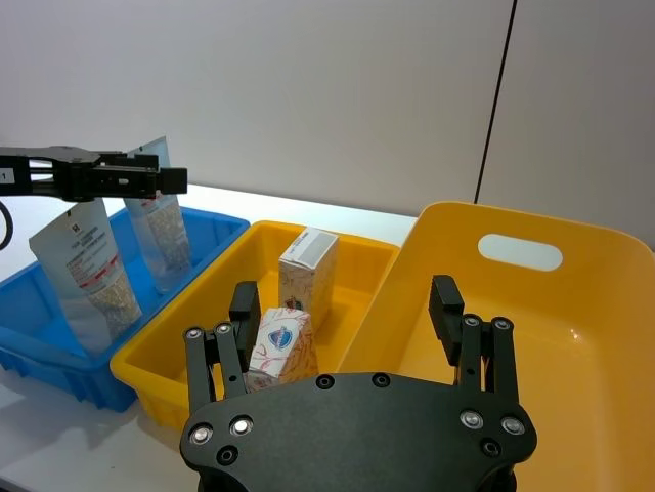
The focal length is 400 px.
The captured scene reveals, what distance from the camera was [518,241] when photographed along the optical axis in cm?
57.6

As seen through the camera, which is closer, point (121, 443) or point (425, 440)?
point (425, 440)

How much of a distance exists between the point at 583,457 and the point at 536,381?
0.072 metres

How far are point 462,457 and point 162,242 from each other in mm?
378

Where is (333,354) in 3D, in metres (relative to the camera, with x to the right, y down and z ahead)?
(0.003, 0.111, 0.405)

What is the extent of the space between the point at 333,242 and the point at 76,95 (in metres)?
0.608

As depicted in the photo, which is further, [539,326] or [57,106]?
[57,106]

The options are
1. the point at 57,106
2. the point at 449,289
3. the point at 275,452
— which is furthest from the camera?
the point at 57,106

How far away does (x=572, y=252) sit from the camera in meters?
0.393

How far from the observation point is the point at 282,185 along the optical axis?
67.8cm

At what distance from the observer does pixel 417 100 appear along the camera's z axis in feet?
1.734

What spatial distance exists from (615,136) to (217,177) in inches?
23.25

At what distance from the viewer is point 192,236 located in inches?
21.38

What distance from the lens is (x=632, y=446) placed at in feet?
0.972

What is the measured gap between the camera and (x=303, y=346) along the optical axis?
289 mm

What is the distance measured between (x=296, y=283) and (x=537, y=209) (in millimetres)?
383

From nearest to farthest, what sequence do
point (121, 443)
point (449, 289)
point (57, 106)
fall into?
point (449, 289) < point (121, 443) < point (57, 106)

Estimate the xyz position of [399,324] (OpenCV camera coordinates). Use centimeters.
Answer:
(6.8, 7.9, 39.5)

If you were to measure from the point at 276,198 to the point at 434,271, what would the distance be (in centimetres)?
32.9

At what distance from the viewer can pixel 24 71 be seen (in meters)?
0.708

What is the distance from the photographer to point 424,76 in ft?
1.667

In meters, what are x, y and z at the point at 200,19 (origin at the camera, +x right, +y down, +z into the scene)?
(-0.182, -0.314, 0.558)

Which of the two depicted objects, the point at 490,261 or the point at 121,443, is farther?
the point at 490,261
